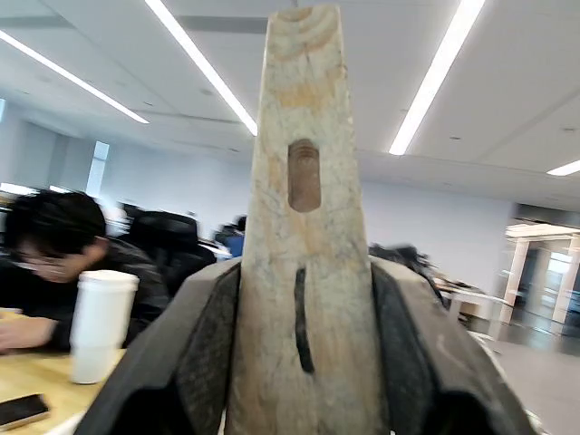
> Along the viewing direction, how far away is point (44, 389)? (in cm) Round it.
About 48 centimeters.
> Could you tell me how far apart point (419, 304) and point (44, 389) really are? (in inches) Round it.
About 27 inches.
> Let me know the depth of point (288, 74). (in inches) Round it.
About 4 inches.
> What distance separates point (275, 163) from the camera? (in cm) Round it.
About 10 centimeters.
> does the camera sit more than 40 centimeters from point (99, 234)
Yes.
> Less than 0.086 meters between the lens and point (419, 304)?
Yes.
